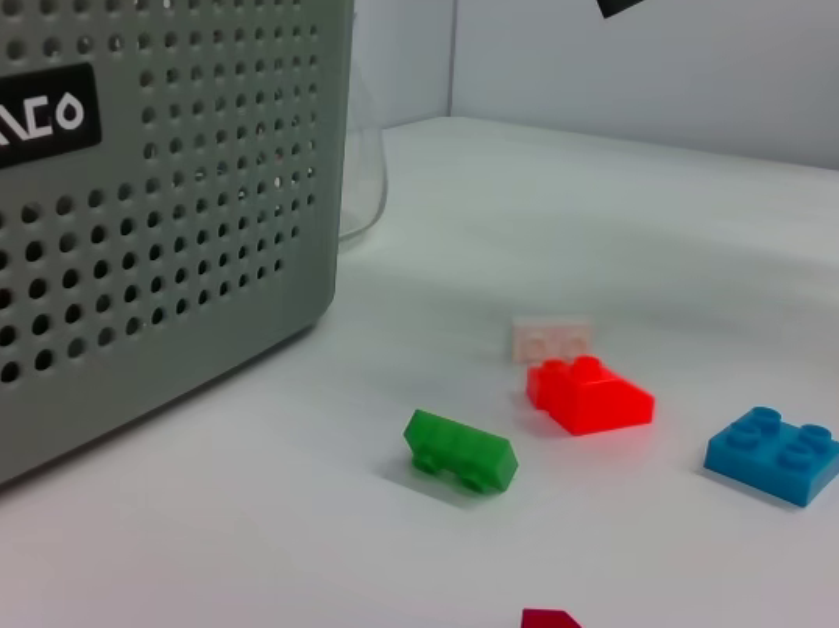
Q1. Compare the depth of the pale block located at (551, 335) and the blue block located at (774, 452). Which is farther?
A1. That's the pale block.

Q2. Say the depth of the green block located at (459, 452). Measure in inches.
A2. The depth is 10.8 inches.

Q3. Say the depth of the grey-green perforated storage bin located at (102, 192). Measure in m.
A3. Maybe 0.263 meters.

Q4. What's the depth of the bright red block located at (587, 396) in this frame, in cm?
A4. Estimated at 31.0 centimeters.

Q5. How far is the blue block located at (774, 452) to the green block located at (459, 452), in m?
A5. Roughly 0.098 meters.

